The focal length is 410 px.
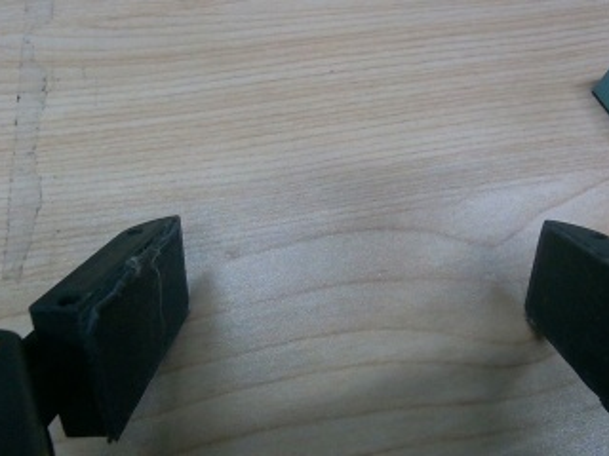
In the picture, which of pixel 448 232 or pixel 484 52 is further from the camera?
pixel 484 52

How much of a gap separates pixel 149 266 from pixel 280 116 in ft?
0.231

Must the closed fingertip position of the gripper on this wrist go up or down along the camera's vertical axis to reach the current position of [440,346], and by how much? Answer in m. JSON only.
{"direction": "down", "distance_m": 0.020}

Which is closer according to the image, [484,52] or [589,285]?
[589,285]

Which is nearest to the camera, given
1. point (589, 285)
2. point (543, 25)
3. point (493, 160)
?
point (589, 285)

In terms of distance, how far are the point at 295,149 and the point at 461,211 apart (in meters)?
0.050

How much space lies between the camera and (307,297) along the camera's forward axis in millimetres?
103

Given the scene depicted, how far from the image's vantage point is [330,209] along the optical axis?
0.113m

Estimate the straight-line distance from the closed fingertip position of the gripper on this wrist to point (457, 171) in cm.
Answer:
3.9

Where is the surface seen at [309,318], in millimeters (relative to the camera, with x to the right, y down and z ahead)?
(1, 22, 100)

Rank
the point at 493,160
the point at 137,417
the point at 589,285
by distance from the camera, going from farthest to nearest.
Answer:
the point at 493,160 > the point at 137,417 > the point at 589,285

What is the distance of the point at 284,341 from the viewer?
98 mm

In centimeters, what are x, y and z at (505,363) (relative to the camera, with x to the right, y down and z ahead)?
(4.7, 3.2, 9.4)

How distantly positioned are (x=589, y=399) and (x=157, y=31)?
169 mm

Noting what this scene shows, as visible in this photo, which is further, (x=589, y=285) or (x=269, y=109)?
(x=269, y=109)

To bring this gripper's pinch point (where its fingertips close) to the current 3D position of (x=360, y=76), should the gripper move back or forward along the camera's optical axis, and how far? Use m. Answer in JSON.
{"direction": "forward", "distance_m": 0.021}

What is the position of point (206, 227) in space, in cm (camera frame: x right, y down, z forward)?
(-2.6, 0.0, 11.3)

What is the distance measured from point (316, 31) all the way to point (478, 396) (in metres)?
0.124

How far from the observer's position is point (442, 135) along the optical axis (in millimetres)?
123

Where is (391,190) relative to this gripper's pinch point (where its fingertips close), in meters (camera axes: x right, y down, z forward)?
(0.010, -0.018, 0.002)

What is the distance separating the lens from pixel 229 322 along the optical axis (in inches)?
3.97

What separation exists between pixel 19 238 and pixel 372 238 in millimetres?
95

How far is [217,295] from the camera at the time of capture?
104 mm

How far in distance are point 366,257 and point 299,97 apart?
0.189ft

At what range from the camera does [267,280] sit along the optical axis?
0.345 ft

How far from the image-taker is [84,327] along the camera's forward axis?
6.0cm

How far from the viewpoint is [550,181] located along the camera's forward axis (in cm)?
11.4
